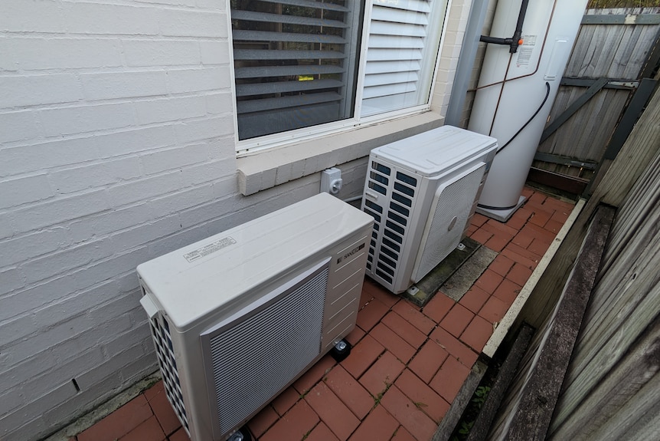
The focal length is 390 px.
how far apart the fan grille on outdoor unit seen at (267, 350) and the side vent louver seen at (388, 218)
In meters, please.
0.86
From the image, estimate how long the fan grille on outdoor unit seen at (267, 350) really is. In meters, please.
0.61
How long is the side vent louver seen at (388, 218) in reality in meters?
0.53
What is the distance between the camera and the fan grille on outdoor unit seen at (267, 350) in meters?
1.26
